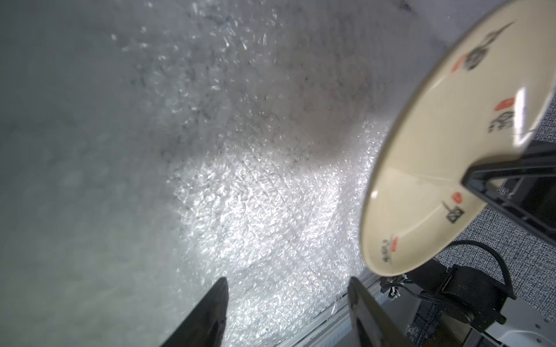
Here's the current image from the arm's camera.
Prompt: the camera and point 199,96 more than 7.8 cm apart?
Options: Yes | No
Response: Yes

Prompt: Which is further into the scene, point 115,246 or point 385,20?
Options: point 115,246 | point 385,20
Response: point 385,20

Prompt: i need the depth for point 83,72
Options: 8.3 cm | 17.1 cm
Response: 8.3 cm

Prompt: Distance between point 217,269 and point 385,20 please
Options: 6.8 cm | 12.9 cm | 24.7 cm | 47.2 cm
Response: 24.7 cm

